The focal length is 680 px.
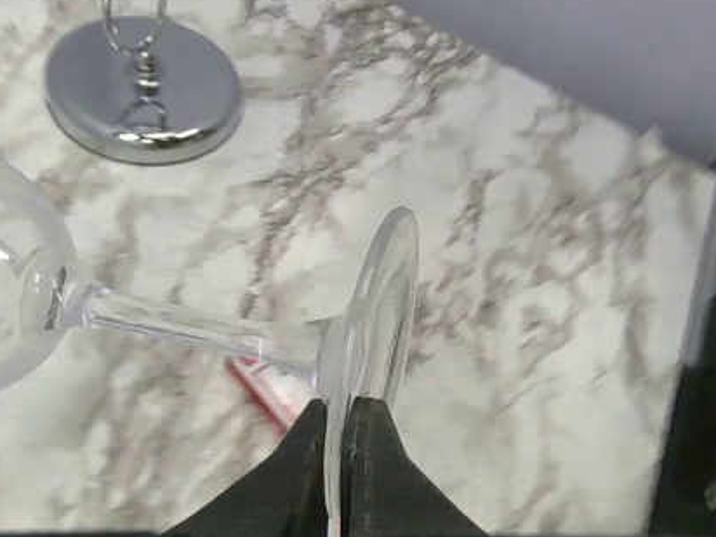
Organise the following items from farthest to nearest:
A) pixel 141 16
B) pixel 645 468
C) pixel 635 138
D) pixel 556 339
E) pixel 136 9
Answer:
pixel 635 138
pixel 136 9
pixel 141 16
pixel 556 339
pixel 645 468

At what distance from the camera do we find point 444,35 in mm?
701

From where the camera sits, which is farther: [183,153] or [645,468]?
[183,153]

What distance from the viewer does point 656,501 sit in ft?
1.472

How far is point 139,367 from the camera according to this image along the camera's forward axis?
42.3cm

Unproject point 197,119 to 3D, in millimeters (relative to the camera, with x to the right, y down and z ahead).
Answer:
(-122, -113, 533)

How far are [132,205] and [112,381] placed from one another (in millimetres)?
138

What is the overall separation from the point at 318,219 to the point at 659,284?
0.967ft

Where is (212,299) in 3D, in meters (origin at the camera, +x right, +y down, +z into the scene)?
(-0.098, 0.022, 0.463)

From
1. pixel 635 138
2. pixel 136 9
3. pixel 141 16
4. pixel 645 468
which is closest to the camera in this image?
pixel 645 468

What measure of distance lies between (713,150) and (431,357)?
43.9 cm

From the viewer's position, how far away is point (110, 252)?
46.6 centimetres

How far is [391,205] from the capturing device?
0.551 m

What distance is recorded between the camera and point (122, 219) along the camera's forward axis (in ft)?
1.586

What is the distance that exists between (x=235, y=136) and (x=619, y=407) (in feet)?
1.186

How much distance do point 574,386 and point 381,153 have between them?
0.810 feet

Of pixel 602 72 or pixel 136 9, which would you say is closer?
pixel 136 9

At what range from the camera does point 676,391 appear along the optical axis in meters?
0.510

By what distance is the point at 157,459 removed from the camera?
1.285ft

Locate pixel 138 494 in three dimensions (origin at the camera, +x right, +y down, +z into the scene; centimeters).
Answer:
(-12.5, 12.8, 37.8)

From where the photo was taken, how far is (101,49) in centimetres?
54.8

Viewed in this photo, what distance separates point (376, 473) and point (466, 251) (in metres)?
0.457
